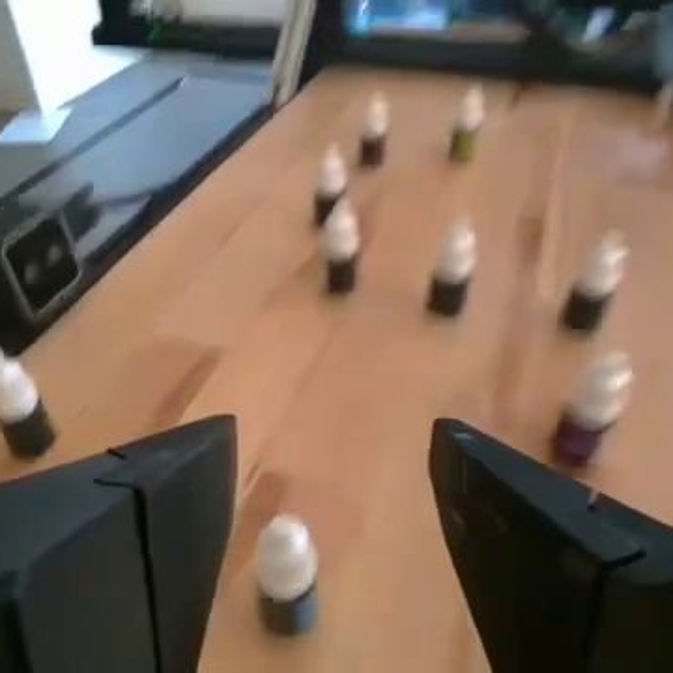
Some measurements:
If a spotlight sweeping sideways lit the white-capped bottle at pixel (8, 386) first and then the white cap at pixel (286, 558), which way was it moving, right or left?
Answer:
right
After img = np.flipud(img), which side of the white-capped bottle at pixel (8, 386) is the white cap at pixel (286, 558) on, left or right?
Answer:
right
